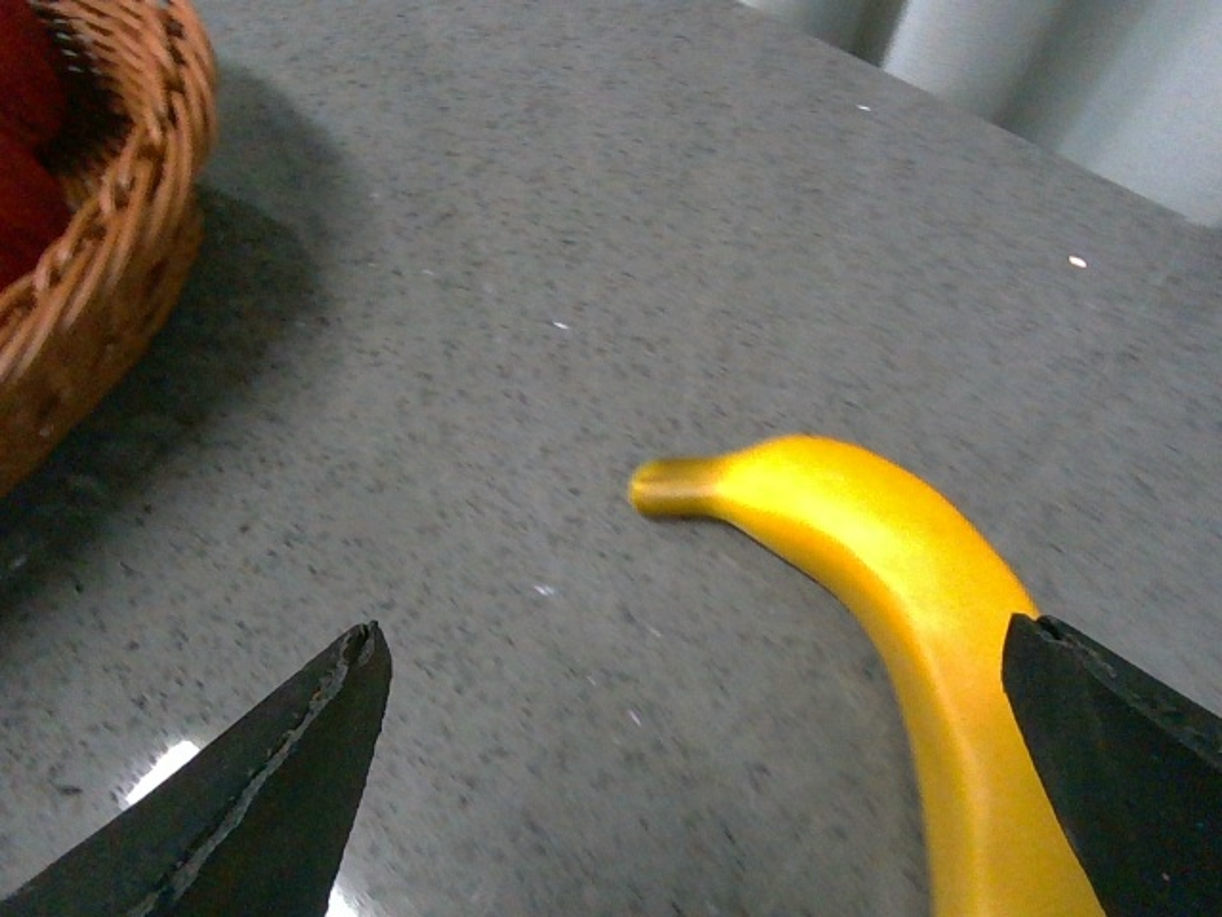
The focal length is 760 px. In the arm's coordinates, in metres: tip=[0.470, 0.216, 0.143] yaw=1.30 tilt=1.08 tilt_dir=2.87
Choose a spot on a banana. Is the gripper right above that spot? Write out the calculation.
Banana: pixel (860, 524)
Where the gripper would land: (638, 787)
Error right in the image ≈ 0.056 m
Error up in the image ≈ 0.058 m
Image right, in the arm's axes = (cos(yaw), sin(yaw)) = (cos(1.30), sin(1.30)) = (0.267, 0.964)
Image up, in the arm's axes = (-sin(yaw), cos(yaw)) = (-0.964, 0.267)
Move = error right × image right + error up × image up = 0.056 × (0.267, 0.964) + 0.058 × (-0.964, 0.267) = (-0.041, 0.069) m
Goal = tip + move = (0.470, 0.216) + (-0.041, 0.069) = (0.429, 0.285) m
Distance to move = √((-0.041)² + 0.069²) = 0.080 m
Lined up (within 0.02 m)? 0.080 ≥ 0.02, so no
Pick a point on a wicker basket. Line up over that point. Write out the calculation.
Wicker basket: pixel (79, 319)
Where the gripper would land: (638, 787)
Error right in the image ≈ -0.144 m
Error up in the image ≈ 0.096 m
Image right, in the arm's axes = (cos(yaw), sin(yaw)) = (cos(1.30), sin(1.30)) = (0.267, 0.964)
Image up, in the arm's axes = (-sin(yaw), cos(yaw)) = (-0.964, 0.267)
Move = error right × image right + error up × image up = -0.144 × (0.267, 0.964) + 0.096 × (-0.964, 0.267) = (-0.131, -0.113) m
Goal = tip + move = (0.470, 0.216) + (-0.131, -0.113) = (0.339, 0.103) m
Distance to move = √((-0.131)² + (-0.113)²) = 0.173 m
Lined up before the move (within 0.02 m)? 0.173 ≥ 0.02, so no
